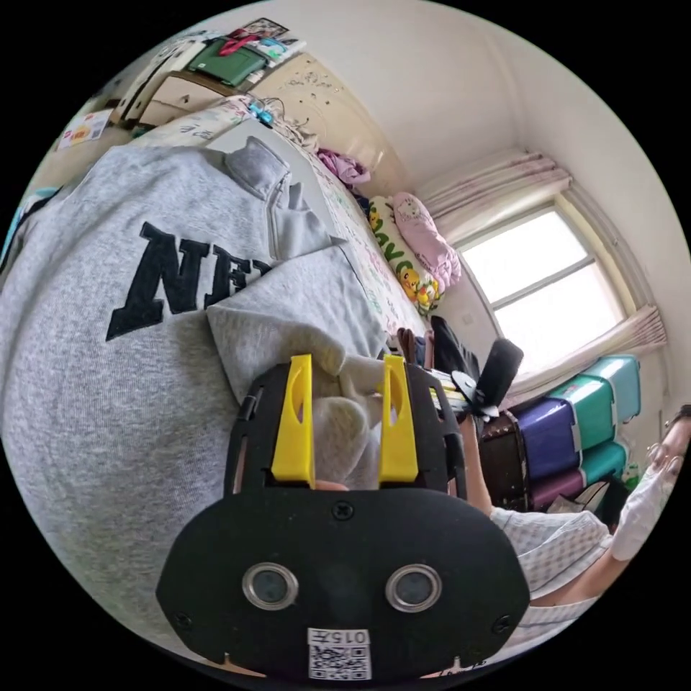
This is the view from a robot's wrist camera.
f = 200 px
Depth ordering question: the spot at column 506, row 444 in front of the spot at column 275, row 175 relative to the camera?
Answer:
No.
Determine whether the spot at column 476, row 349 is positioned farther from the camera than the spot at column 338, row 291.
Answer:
Yes.
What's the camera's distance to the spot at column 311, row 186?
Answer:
63.9 centimeters.
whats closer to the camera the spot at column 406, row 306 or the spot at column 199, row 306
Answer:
The spot at column 199, row 306.
